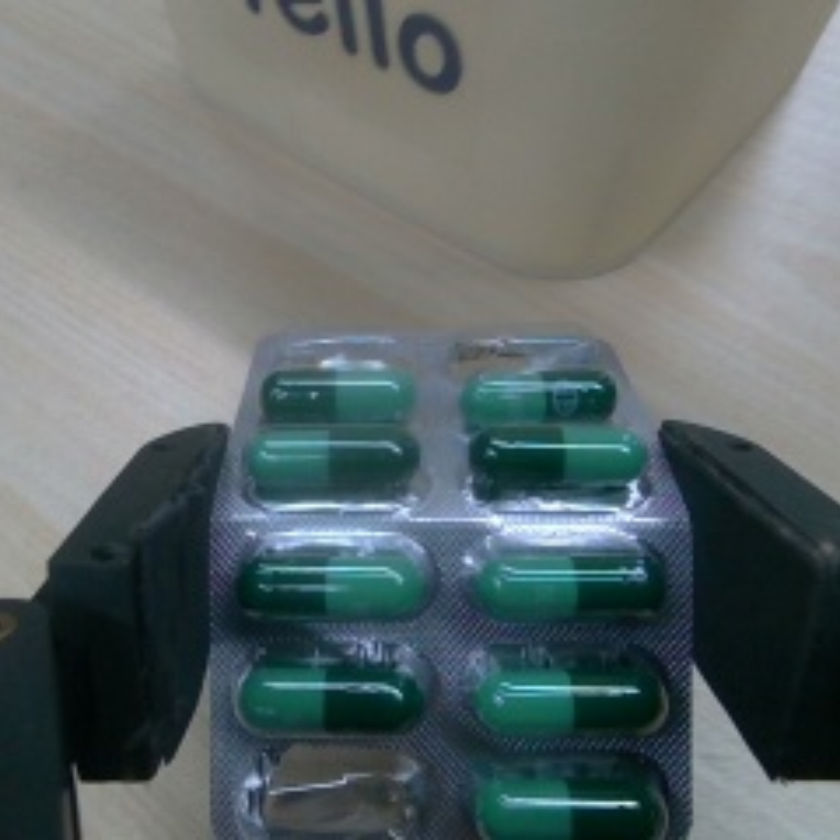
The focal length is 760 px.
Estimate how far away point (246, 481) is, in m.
0.08
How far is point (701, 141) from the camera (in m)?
0.16
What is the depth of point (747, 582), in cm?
7.7
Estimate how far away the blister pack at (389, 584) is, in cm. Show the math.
Actual size ≈ 4.9 cm
Edge pixels: (211, 584), (687, 584)
Size in pixels = 687 - 211 = 476 px
Depth = focal length × actual size / size in pixels = 760 × 4.9 / 476 = 7.8 cm
